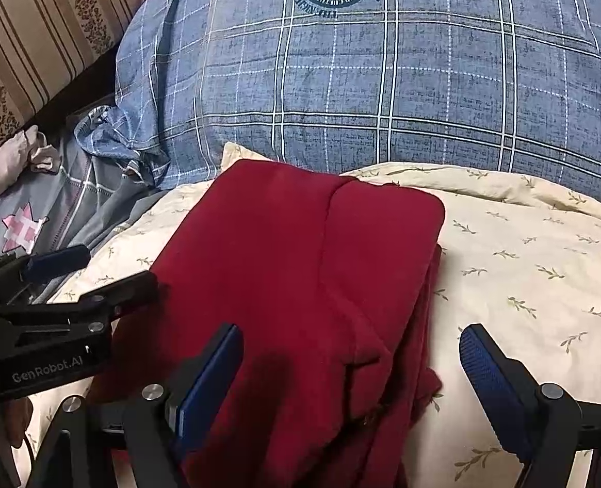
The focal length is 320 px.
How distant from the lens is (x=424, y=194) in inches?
7.84

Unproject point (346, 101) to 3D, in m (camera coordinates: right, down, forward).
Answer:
(0.056, -0.184, 0.379)

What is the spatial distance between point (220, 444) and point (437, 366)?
123 mm

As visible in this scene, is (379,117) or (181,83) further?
(181,83)

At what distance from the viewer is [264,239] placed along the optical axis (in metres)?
0.196

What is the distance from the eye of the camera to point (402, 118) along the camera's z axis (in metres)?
0.354

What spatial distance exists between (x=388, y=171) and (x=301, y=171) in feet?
0.535

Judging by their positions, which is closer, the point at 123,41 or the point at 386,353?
the point at 386,353

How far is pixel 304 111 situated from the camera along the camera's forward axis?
404mm

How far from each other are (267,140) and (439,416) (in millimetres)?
399

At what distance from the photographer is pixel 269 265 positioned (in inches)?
7.11

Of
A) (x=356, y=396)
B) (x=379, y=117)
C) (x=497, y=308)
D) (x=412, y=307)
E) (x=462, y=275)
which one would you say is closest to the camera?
(x=356, y=396)

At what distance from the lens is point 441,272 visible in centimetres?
22.3

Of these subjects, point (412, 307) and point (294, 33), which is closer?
point (412, 307)

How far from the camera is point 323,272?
0.166 metres

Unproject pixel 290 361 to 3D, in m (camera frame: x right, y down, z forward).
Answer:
(-0.006, 0.052, 0.134)

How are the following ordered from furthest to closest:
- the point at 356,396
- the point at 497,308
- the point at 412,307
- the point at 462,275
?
the point at 462,275, the point at 497,308, the point at 412,307, the point at 356,396

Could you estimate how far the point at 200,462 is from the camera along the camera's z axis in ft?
0.330

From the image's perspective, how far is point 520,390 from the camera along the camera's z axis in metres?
0.066

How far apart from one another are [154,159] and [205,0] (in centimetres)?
30.9

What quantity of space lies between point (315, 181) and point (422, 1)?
0.311 m

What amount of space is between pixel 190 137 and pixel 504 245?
483 mm

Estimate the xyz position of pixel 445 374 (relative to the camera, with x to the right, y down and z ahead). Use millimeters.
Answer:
(79, 74, 154)
